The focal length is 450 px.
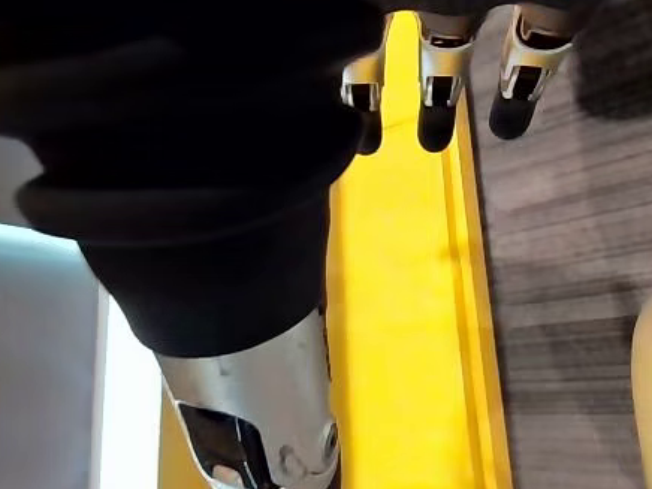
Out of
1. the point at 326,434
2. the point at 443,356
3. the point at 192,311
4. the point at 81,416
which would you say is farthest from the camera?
the point at 81,416

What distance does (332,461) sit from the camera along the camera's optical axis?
88 millimetres

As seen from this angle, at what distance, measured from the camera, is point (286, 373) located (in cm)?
7.0

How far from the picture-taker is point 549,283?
579mm

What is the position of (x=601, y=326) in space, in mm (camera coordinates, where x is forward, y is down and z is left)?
(534, 103, -347)

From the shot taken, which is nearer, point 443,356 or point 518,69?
point 518,69

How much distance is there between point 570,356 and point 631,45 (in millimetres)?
419

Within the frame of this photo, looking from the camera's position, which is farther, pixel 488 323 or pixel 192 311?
pixel 488 323

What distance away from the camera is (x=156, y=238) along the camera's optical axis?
5.2cm

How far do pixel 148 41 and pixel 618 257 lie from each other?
2.042 feet

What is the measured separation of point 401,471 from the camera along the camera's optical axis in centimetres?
44.9

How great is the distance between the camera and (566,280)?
56.7 cm

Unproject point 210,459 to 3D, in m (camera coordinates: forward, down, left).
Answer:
(0.074, 0.034, 0.018)

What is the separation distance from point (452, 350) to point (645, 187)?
0.334m

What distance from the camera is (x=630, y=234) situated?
52.9 cm

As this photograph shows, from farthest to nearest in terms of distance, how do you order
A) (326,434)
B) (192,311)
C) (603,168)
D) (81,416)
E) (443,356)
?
(81,416)
(603,168)
(443,356)
(326,434)
(192,311)

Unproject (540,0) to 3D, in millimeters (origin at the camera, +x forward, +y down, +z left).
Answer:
(67, -37, -33)

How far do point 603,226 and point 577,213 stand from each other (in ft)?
0.118

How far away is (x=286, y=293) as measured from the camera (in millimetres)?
63

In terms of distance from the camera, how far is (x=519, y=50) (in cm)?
12.4

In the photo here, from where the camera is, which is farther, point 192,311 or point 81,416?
point 81,416

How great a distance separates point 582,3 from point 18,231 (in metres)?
1.022
